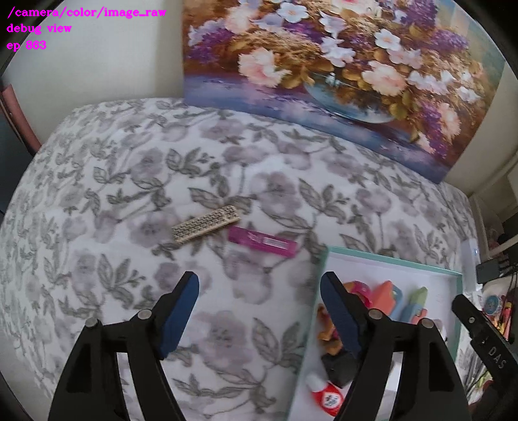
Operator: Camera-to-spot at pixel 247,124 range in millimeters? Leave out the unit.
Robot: 323
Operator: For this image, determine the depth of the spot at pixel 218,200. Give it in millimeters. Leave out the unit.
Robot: 249
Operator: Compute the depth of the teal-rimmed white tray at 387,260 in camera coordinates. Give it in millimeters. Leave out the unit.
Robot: 211
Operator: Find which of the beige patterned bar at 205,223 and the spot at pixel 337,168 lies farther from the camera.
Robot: spot at pixel 337,168
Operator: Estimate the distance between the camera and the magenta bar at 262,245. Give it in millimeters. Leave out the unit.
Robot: 224
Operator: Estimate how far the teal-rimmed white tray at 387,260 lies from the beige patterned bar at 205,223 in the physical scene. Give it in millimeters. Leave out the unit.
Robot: 230
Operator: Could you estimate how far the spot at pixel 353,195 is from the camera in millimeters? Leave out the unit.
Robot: 277
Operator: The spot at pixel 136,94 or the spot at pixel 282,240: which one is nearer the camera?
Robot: spot at pixel 282,240
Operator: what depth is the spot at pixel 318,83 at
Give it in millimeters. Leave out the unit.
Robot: 259
